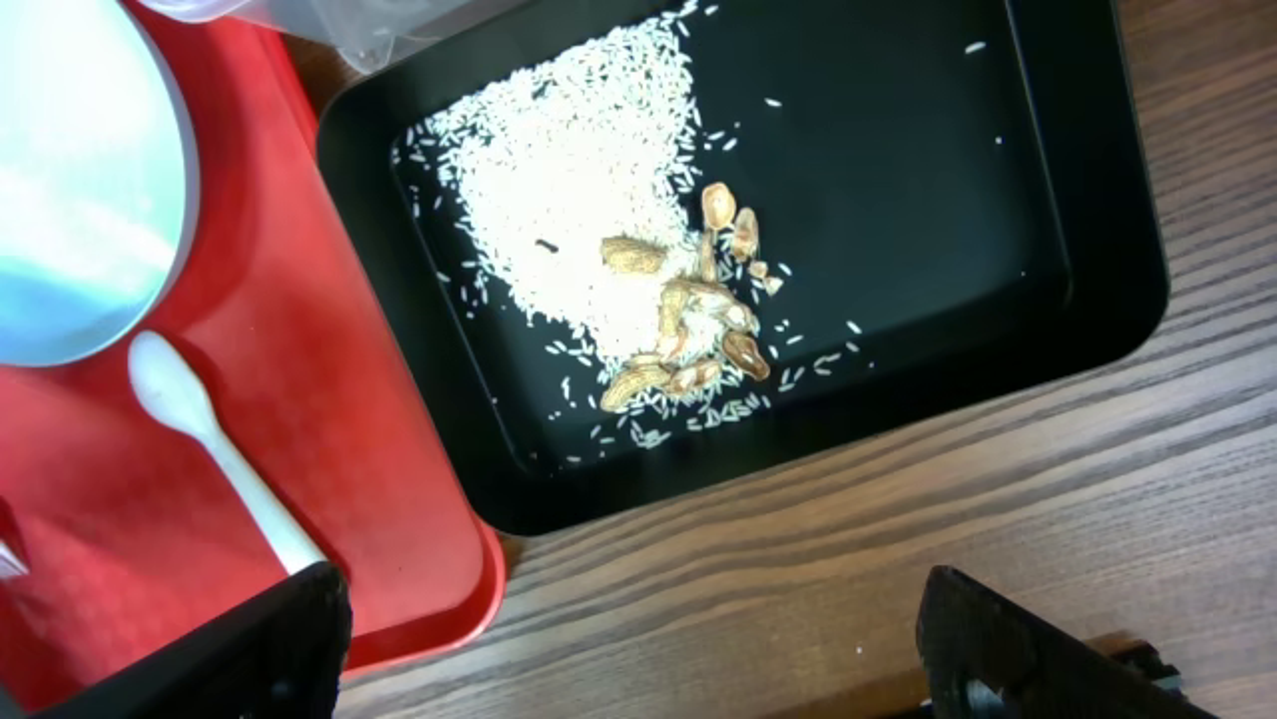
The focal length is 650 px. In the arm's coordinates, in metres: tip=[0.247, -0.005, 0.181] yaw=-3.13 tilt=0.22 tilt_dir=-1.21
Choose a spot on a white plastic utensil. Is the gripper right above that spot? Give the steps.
White plastic utensil: at (170, 390)
Where the gripper would land: (667, 346)
Gap right in the picture ≈ -0.232 m
Gap up in the picture ≈ -0.027 m
Picture right, in the arm's axes = (cos(yaw), sin(yaw)) = (cos(-3.13), sin(-3.13)) = (-1.000, -0.012)
Picture up, in the arm's axes = (-sin(yaw), cos(yaw)) = (0.012, -1.000)
Move = gap right × picture right + gap up × picture up = -0.232 × (-1.000, -0.012) + (-0.027) × (0.012, -1.000) = (0.232, 0.030) m
Goal = tip + move = (0.247, -0.005) + (0.232, 0.030) = (0.479, 0.025) m
Distance to move = √(0.232² + 0.030²) = 0.234 m
Lined up (within 0.02 m)? 0.234 ≥ 0.02, so no
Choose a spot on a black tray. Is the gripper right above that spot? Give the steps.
Black tray: at (968, 240)
Where the gripper would land: (667, 346)
Gap right in the picture ≈ 0.119 m
Gap up in the picture ≈ 0.047 m
Picture right, in the arm's axes = (cos(yaw), sin(yaw)) = (cos(-3.13), sin(-3.13)) = (-1.000, -0.012)
Picture up, in the arm's axes = (-sin(yaw), cos(yaw)) = (0.012, -1.000)
Move = gap right × picture right + gap up × picture up = 0.119 × (-1.000, -0.012) + 0.047 × (0.012, -1.000) = (-0.118, -0.048) m
Goal = tip + move = (0.247, -0.005) + (-0.118, -0.048) = (0.129, -0.053) m
Distance to move = √((-0.118)² + (-0.048)²) = 0.127 m
Lined up (within 0.02 m)? 0.127 ≥ 0.02, so no
